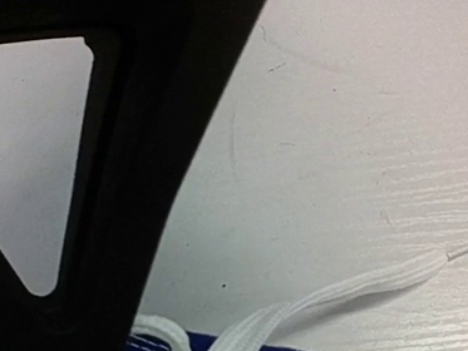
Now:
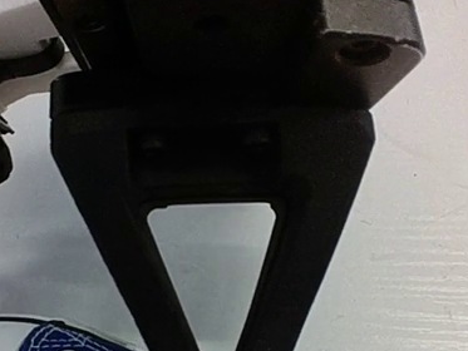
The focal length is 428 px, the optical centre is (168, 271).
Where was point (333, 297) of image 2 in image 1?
[265, 222]
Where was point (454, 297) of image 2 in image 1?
[390, 202]
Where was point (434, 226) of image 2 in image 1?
[360, 135]
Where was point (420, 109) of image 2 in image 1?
[334, 25]
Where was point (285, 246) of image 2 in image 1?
moved
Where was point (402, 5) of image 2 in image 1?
moved
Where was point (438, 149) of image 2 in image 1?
[356, 60]
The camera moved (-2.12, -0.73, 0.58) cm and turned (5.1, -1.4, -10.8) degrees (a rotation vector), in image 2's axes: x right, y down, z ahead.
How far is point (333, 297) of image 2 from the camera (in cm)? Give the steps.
In image 1: (265, 222)
Lens distortion: too large to triangulate
Estimated depth ≈ 16.2 cm
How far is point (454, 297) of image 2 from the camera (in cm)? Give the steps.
In image 1: (390, 202)
Lens distortion: too large to triangulate
Estimated depth ≈ 14.5 cm
